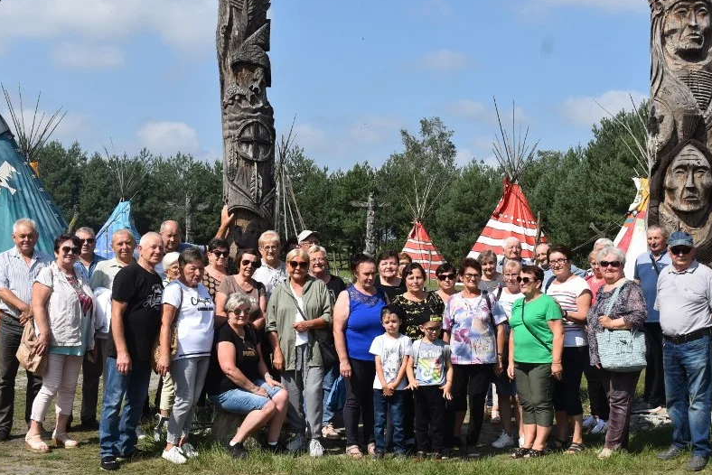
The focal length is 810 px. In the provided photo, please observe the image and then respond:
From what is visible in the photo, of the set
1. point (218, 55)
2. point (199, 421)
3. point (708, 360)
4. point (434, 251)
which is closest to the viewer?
point (708, 360)

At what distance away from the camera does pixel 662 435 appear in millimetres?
6685

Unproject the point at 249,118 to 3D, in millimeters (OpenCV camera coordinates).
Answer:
(-1103, -1235, 8447)

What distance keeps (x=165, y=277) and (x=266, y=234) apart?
38.5 inches

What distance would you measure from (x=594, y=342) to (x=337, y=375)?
2072 millimetres

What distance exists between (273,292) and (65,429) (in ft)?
6.80

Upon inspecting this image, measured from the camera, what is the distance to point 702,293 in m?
5.81

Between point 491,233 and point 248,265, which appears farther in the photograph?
point 491,233

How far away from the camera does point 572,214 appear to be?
3700 centimetres

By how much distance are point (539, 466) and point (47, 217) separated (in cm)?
1188

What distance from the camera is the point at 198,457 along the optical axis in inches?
238

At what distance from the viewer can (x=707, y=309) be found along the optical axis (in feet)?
19.2

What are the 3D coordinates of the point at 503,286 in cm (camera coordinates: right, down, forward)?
(130, 43, 710)

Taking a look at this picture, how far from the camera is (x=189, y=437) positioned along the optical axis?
21.7 feet

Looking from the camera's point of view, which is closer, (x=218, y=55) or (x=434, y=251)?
(x=218, y=55)

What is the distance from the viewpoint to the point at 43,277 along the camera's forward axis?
621 centimetres

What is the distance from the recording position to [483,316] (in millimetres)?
6404

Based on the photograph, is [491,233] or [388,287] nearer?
[388,287]

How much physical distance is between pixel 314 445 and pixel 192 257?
1.75 m

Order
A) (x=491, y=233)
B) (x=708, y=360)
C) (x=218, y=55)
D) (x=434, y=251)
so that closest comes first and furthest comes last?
(x=708, y=360) → (x=218, y=55) → (x=491, y=233) → (x=434, y=251)

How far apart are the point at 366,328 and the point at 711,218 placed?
3.53m

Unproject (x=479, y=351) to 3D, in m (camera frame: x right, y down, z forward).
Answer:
(0.98, 0.90, 6.39)

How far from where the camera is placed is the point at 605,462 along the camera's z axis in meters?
5.80
